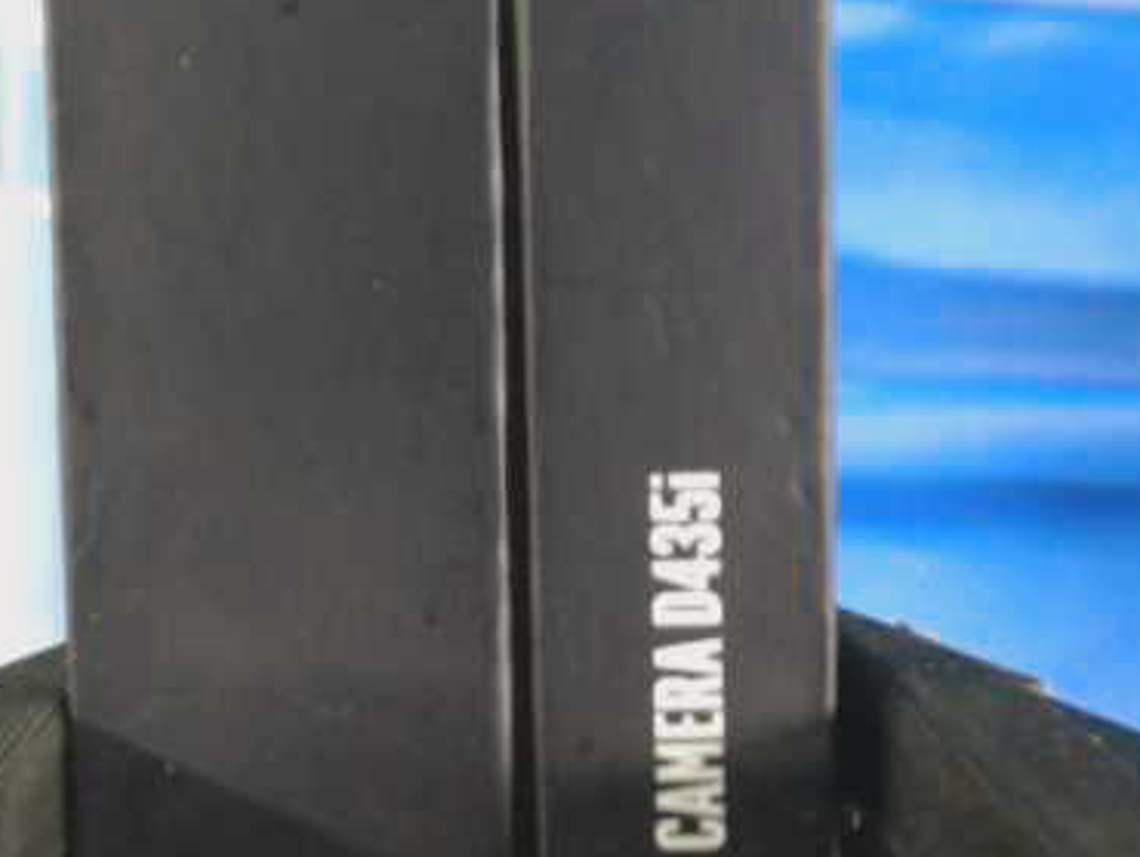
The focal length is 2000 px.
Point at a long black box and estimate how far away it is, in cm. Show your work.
Position in the image: (334, 766)
Edge pixels: (72, 542), (503, 534)
Span in pixels = √((503 - 72)² + (542 - 534)²) = 431 px
Actual span ≈ 2.7 cm
Depth = focal length × actual span / span in pixels = 2000 × 2.7 / 431 = 12.5 cm
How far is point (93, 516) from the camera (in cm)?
12.4
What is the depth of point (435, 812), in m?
0.13
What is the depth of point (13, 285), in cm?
23.9
